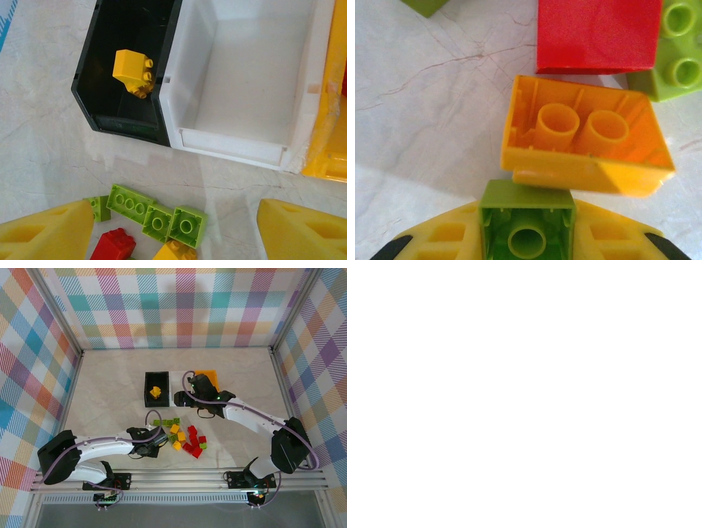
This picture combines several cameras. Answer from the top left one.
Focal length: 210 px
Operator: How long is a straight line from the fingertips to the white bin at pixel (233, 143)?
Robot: It measures 11 centimeters.
